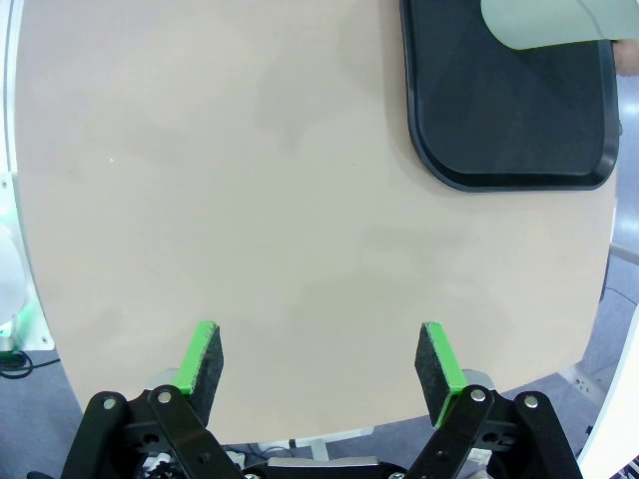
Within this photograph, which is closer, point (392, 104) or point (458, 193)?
point (392, 104)

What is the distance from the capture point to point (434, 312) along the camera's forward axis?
0.319 m

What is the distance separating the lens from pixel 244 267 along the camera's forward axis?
11.03 inches

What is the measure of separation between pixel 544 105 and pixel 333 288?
0.850 feet

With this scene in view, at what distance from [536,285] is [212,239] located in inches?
12.54

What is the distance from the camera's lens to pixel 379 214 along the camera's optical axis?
0.935 feet

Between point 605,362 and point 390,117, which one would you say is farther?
point 605,362

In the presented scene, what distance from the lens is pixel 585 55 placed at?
0.866ft

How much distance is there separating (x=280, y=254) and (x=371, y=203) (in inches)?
3.26

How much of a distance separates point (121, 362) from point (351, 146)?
27.6cm

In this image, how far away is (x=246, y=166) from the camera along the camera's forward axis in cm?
25.9

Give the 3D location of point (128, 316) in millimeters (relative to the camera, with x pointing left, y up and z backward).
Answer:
(164, -59, -275)

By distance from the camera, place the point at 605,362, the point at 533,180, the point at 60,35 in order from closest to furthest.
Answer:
the point at 60,35, the point at 533,180, the point at 605,362

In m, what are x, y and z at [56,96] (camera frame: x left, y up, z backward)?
(0.213, 0.122, -0.217)

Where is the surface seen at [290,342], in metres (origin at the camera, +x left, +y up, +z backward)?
(0.027, -0.082, -0.305)

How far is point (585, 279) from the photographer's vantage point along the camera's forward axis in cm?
34.1

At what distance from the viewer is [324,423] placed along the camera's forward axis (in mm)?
341

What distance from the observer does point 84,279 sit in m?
0.260

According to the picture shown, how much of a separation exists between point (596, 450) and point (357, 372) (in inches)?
20.68

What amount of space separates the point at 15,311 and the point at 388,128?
48.6 cm

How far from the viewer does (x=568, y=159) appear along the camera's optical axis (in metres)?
0.290

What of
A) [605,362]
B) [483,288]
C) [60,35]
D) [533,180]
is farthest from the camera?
[605,362]
